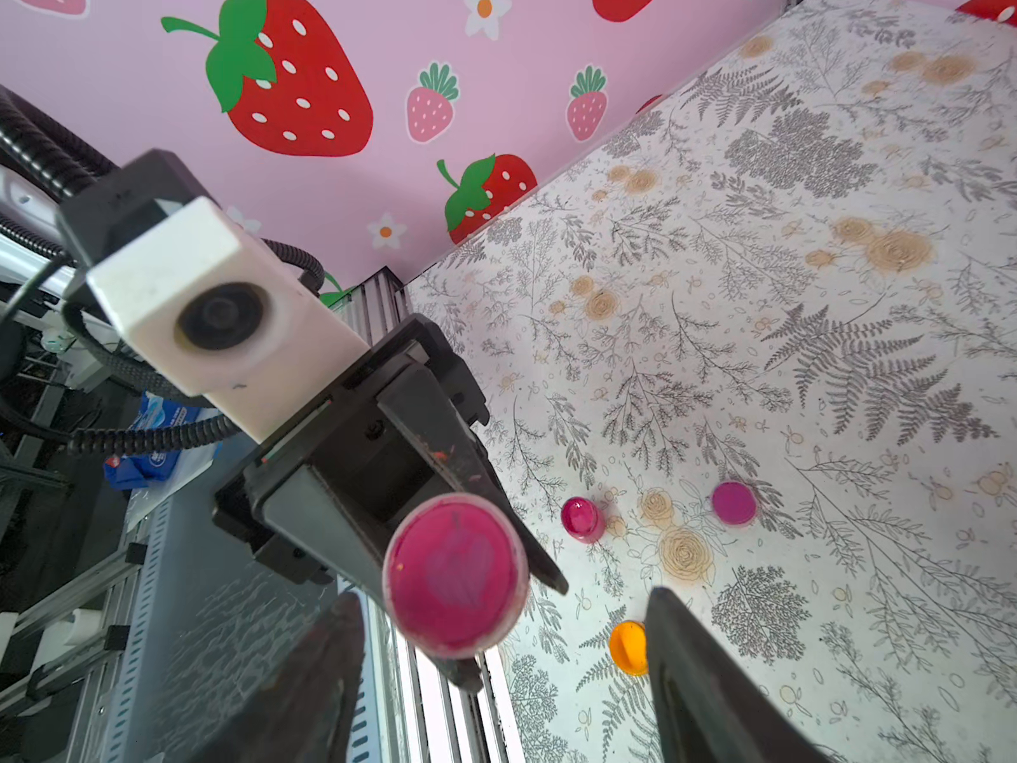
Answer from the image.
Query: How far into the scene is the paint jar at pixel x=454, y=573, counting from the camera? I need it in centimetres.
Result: 9.4 centimetres
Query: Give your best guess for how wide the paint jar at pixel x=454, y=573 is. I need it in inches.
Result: 1.2 inches
